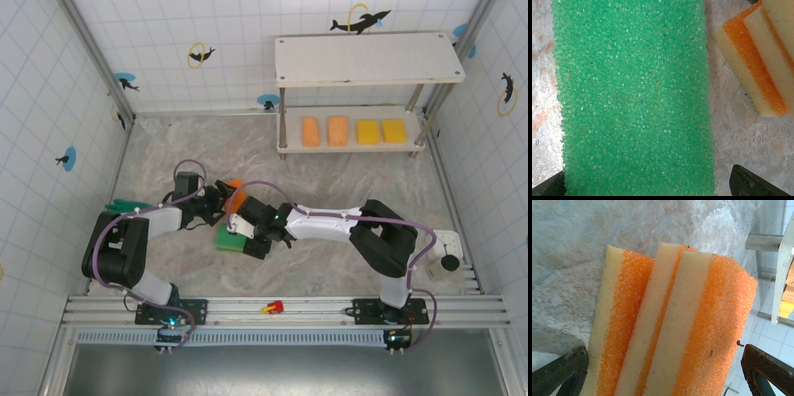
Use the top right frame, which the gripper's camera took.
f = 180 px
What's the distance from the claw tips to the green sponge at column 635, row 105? 39 millimeters
